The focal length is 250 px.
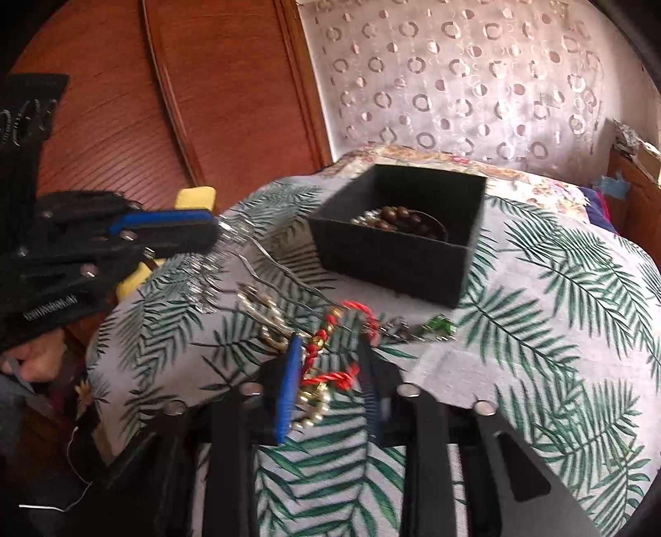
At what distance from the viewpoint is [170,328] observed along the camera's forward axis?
220mm

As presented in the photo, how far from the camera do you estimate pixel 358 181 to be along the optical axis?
244mm

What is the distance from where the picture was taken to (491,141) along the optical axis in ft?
4.63

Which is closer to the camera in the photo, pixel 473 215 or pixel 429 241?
pixel 429 241

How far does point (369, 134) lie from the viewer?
1927 millimetres

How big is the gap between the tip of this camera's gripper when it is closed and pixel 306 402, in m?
0.04

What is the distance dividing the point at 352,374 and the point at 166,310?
0.720 feet

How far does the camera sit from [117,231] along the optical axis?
85 millimetres

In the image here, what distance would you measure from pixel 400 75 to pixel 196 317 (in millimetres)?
2103

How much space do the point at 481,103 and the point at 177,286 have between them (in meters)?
2.05

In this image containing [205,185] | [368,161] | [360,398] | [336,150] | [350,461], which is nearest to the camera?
[350,461]

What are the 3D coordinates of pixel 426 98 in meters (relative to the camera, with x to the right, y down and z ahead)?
(0.736, -1.360, 1.462)

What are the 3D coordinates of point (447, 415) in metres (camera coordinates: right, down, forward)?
(0.038, 0.044, 0.067)

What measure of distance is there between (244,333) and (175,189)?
809 millimetres

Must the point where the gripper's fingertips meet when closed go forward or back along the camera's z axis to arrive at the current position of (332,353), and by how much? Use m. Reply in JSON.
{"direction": "forward", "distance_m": 0.039}

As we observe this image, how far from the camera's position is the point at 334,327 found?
0.604ft

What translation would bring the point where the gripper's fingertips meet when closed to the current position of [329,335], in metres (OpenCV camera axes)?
(-0.001, 0.004, 0.051)

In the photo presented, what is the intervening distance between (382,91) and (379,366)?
2.18m

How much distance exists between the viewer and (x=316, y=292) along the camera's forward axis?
21.6 cm

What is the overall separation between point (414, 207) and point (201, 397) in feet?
0.88

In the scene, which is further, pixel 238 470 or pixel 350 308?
pixel 350 308

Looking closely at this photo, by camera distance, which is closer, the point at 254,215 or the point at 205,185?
the point at 254,215

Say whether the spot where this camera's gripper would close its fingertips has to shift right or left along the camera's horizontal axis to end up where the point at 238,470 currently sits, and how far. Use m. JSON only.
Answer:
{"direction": "left", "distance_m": 0.023}

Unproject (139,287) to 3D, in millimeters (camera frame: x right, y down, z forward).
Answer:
(-275, 13, 293)

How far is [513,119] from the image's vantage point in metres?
1.18

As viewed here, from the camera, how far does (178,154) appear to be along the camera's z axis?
706 mm

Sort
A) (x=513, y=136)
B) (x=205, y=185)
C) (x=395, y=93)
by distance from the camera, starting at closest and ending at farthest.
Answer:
(x=205, y=185) < (x=513, y=136) < (x=395, y=93)
